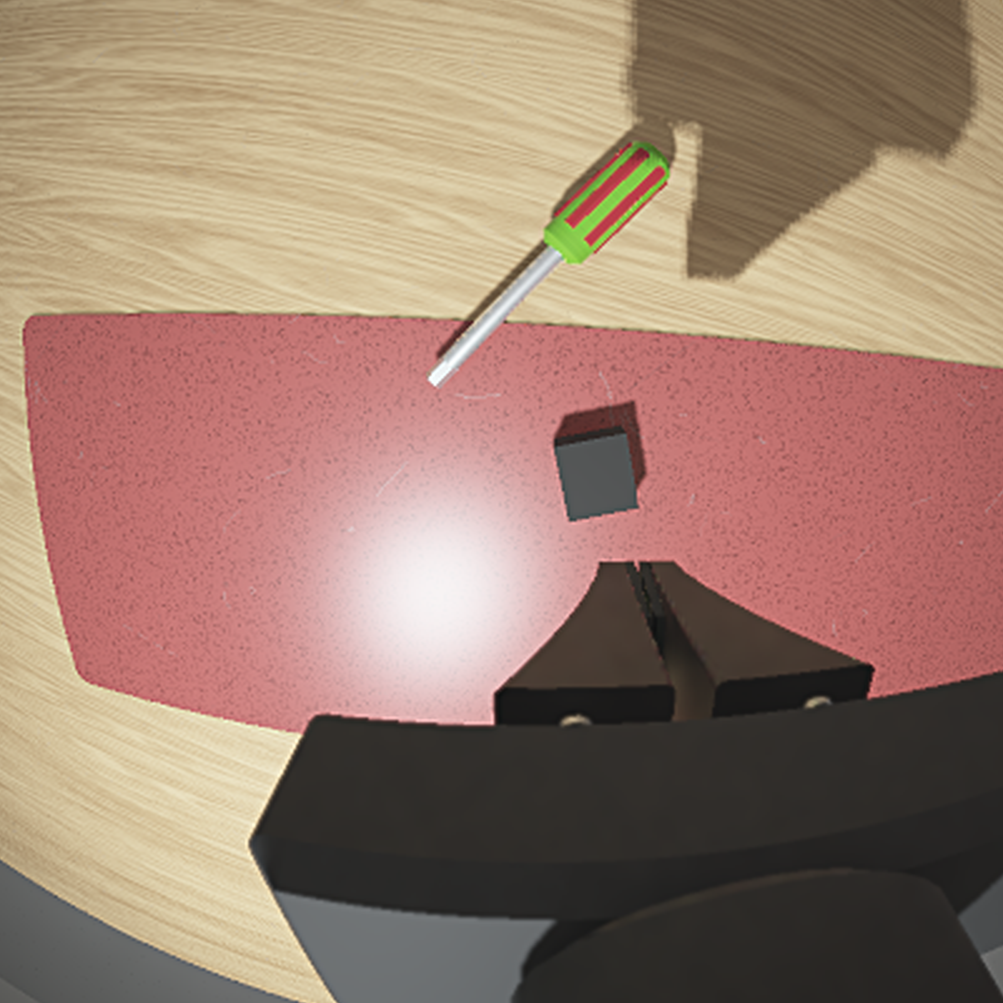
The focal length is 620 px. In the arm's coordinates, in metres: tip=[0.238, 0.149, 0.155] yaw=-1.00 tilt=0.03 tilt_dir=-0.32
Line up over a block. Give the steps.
Block: at (595, 472)
Spot straight below the gripper: (599, 478)
Gap right in the picture ≈ -0.002 m
Gap up in the picture ≈ 0.002 m
Picture right, in the arm's axes = (cos(yaw), sin(yaw)) = (cos(-1.00), sin(-1.00)) = (0.540, -0.841)
Picture up, in the arm's axes = (-sin(yaw), cos(yaw)) = (0.841, 0.540)
Move = gap right × picture right + gap up × picture up = -0.002 × (0.540, -0.841) + 0.002 × (0.841, 0.540) = (0.001, 0.003) m
Target = tip + move = (0.238, 0.149) + (0.001, 0.003) = (0.239, 0.152) m
Length of the move = √(0.001² + 0.003²) = 0.003 m
Lined up already (within 0.02 m)? 0.003 < 0.02, so yes
